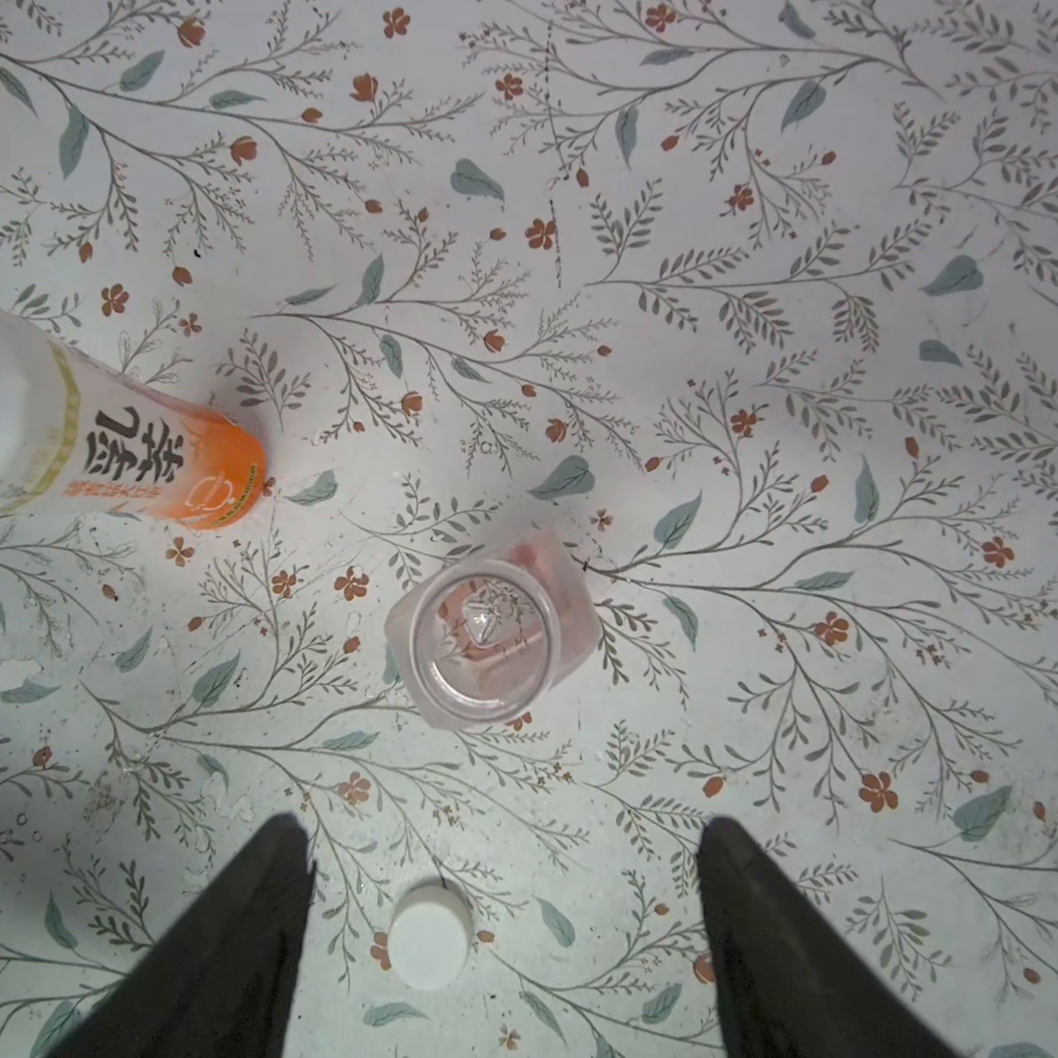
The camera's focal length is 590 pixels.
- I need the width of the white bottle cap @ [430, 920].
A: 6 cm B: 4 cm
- B
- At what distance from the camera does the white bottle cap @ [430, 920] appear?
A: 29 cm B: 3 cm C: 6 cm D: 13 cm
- A
